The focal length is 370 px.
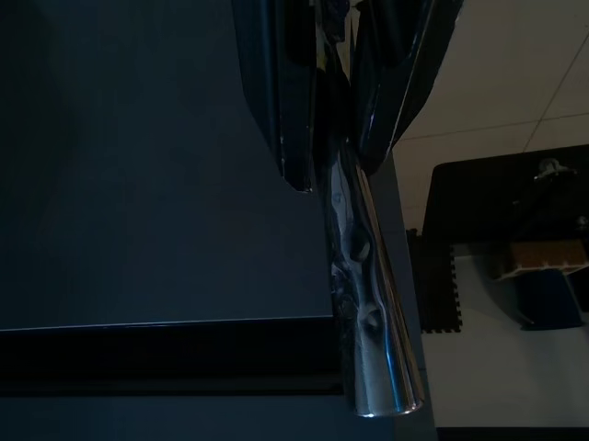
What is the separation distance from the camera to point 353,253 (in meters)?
0.081

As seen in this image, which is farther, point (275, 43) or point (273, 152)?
point (273, 152)

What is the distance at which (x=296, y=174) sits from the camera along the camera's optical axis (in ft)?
0.289

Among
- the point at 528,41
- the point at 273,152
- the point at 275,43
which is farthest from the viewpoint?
the point at 528,41

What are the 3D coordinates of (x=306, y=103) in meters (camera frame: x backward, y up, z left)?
(-0.071, 0.024, -0.003)

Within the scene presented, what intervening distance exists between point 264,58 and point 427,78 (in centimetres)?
3.2

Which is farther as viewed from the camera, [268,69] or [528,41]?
[528,41]

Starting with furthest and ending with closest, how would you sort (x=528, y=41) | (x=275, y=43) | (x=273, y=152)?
(x=528, y=41)
(x=273, y=152)
(x=275, y=43)

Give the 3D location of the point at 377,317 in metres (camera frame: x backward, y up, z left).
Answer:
(-0.079, -0.020, -0.018)

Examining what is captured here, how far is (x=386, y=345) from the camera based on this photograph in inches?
3.04

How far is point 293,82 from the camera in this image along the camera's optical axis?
0.068 metres

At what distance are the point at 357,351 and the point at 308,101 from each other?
5.3 centimetres

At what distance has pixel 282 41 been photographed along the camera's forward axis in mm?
62

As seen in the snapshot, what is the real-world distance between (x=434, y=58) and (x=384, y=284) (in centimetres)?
4.7

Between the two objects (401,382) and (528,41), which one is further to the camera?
(528,41)

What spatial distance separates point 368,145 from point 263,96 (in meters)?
0.027

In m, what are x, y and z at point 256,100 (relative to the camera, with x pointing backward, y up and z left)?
(-0.075, 0.026, 0.007)

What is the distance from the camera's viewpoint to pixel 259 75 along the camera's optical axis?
0.228 ft

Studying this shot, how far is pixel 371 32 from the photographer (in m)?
0.068

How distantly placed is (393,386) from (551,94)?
1231 mm

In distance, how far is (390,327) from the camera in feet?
0.257

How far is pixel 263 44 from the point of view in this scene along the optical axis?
6.4cm
